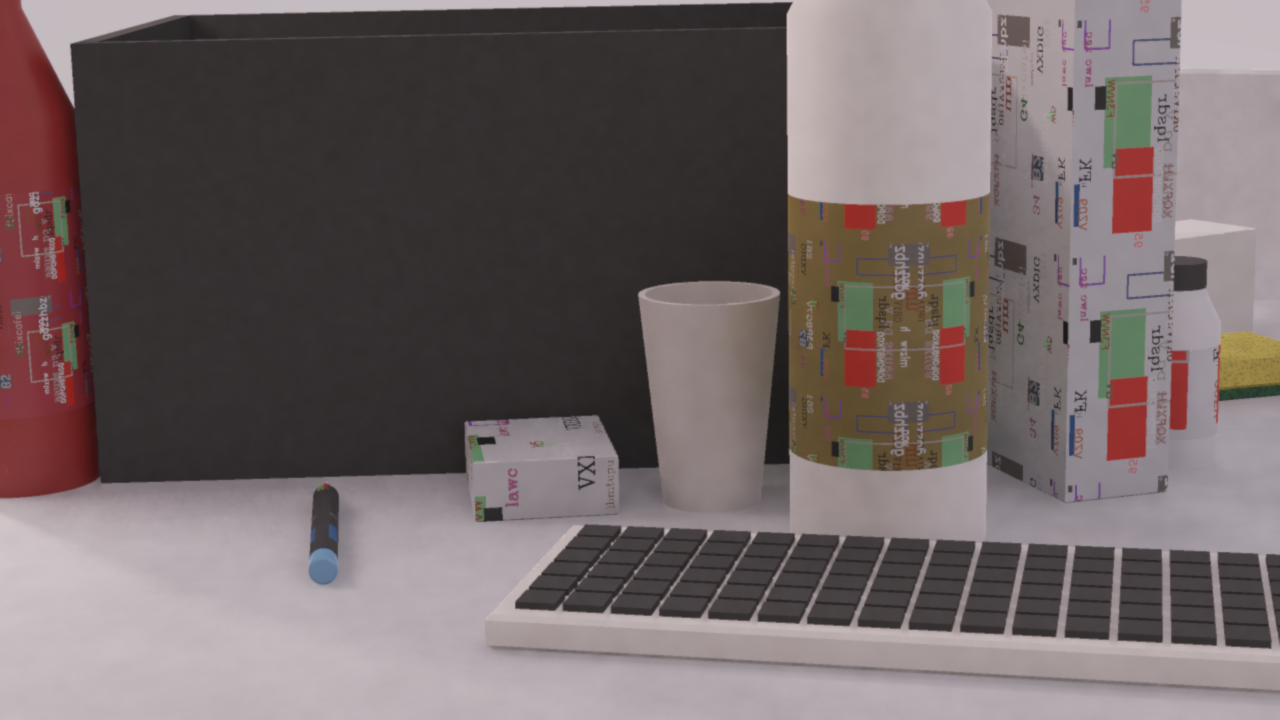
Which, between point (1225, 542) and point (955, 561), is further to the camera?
point (1225, 542)

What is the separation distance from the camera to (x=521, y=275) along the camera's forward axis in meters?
1.103

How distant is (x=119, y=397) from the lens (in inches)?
43.60

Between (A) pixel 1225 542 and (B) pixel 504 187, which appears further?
(B) pixel 504 187

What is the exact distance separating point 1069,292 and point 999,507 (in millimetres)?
106

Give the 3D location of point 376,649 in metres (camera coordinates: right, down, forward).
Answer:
(-0.102, 0.112, 0.856)

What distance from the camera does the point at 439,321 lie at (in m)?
1.106

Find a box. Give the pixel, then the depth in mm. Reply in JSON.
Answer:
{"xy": [541, 468], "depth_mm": 1029}

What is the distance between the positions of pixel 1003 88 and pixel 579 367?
250 mm

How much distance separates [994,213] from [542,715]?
0.420m

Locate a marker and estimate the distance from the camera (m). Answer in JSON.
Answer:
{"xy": [324, 535], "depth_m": 0.970}

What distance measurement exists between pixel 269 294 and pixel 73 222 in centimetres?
10.2

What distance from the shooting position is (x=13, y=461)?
1087mm

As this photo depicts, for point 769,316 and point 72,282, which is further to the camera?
point 72,282

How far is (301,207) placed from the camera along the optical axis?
3.583 feet

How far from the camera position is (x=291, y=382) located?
1109mm

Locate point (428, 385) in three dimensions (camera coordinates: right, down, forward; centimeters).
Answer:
(-10.6, 1.3, 111.2)

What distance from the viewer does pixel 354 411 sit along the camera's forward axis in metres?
1.114

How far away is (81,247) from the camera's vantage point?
3.614 ft
